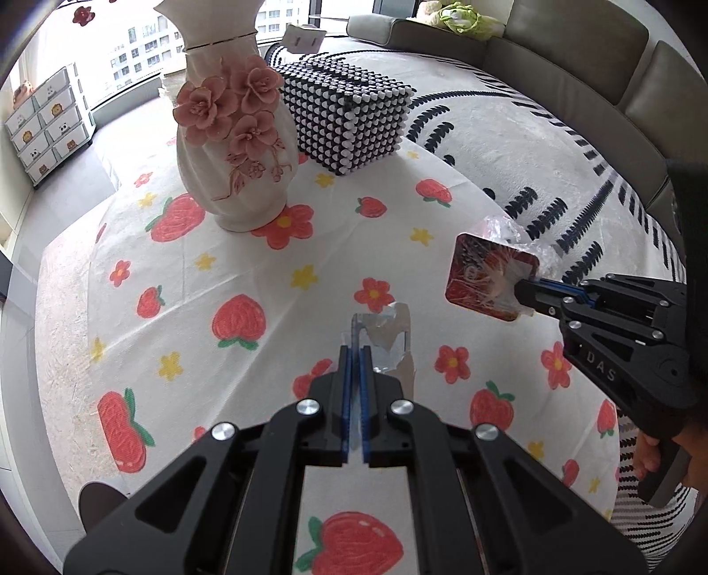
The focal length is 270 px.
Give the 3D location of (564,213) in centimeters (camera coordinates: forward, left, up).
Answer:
(32.7, -33.3, 11.7)

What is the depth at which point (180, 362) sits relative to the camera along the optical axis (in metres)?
0.192

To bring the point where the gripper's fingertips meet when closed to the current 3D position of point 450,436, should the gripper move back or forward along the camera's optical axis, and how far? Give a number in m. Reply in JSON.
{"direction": "back", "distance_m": 0.059}

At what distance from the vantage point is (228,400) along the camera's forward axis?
0.604ft

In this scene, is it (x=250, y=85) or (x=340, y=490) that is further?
(x=340, y=490)

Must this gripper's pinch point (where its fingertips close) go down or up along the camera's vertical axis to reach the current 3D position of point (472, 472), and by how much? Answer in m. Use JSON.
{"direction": "down", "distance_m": 0.019}

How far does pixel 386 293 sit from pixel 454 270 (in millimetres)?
73

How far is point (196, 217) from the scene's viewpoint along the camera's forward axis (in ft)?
0.876

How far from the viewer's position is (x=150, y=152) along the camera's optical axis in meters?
0.330

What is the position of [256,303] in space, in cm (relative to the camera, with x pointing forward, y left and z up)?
(22.8, 8.7, -1.4)

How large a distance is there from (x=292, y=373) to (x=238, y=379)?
1.78 inches

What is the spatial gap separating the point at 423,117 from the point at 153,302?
0.517m

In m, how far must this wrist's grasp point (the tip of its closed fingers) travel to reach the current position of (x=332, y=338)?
0.092

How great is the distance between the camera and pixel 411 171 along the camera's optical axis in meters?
0.343

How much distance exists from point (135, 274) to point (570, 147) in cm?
86.9

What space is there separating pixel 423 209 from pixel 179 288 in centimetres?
28.1

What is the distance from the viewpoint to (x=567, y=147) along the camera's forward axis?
0.440 metres

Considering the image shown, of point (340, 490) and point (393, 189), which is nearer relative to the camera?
point (340, 490)

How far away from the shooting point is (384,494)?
0.162 m

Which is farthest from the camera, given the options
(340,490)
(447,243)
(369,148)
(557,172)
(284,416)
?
(557,172)

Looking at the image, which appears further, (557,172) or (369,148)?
(557,172)

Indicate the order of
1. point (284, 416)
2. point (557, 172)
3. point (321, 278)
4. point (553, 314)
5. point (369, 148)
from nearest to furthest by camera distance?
point (284, 416), point (553, 314), point (321, 278), point (369, 148), point (557, 172)

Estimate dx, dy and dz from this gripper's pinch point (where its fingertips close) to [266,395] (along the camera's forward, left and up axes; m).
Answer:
(0.061, 0.069, -0.049)

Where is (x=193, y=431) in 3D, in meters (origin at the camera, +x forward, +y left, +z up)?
(0.166, 0.130, -0.115)

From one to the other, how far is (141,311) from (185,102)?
0.639ft

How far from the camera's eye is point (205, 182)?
18.4 cm

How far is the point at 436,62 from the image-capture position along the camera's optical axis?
0.636 meters
